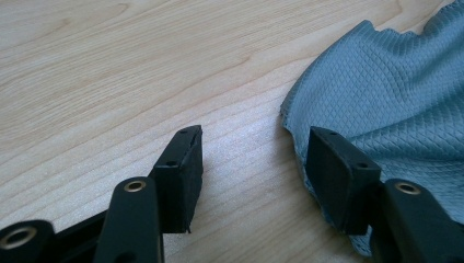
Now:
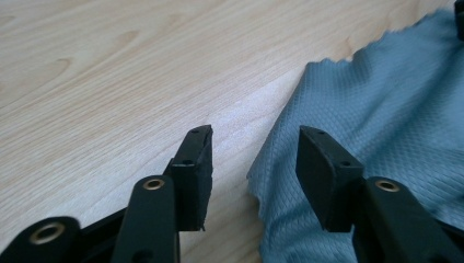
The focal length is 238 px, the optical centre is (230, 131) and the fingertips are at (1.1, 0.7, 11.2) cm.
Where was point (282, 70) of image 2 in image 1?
[328, 22]
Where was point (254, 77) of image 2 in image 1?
[298, 26]
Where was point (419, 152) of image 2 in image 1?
out of view
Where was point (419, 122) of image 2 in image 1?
out of view
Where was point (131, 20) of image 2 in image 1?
out of view
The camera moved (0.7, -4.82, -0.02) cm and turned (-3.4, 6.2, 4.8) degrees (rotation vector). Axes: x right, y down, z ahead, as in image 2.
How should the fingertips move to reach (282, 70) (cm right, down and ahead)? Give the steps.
In image 1: (328, 22)
Lens distortion: small
With the camera's turn undone = (328, 22) rotated by (3.4, -6.2, -4.8) degrees = (292, 2)
Disparity in y = 2 − 70 = -68 px
Pixels from centre = 2 − 131 = -129 px
Depth = (focal length × move down − pixels from centre × move ahead) ÷ disparity = (238 × (-4.82) − (-129) × (-0.02)) ÷ (-68) = (-1147.16 − 2.58) ÷ (-68) = -1149.74 ÷ (-68) = 16.9 cm
Right of the camera = (x − centre x) × depth ÷ focal length = (282 − 230) × 16.9 ÷ 238 = 3.7 cm
Down from the camera = (y − centre y) × depth ÷ focal length = (70 − 131) × 16.9 ÷ 238 = -4.3 cm
Offset = (right, down, depth) − fingertips = (3.7, -4.3, 16.9) − (1.1, 0.7, 11.2) = (2.6, -5.0, 5.7) cm
Is that point where the fingertips would close? no
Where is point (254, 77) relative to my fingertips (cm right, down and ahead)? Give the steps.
In image 1: (298, 26)
Lens distortion: small
With the camera's turn undone = (298, 26) rotated by (3.4, -6.2, -4.8) degrees = (263, 7)
Disparity in y = 7 − 77 = -70 px
Pixels from centre = 7 − 131 = -124 px
Depth = (focal length × move down − pixels from centre × move ahead) ÷ disparity = (238 × (-4.82) − (-124) × (-0.02)) ÷ (-70) = (-1147.16 − 2.48) ÷ (-70) = -1149.64 ÷ (-70) = 16.4 cm
Right of the camera = (x − centre x) × depth ÷ focal length = (254 − 230) × 16.4 ÷ 238 = 1.7 cm
Down from the camera = (y − centre y) × depth ÷ focal length = (77 − 131) × 16.4 ÷ 238 = -3.7 cm
Offset = (right, down, depth) − fingertips = (1.7, -3.7, 16.4) − (1.1, 0.7, 11.2) = (0.6, -4.4, 5.2) cm
Is that point where the fingertips would close? no
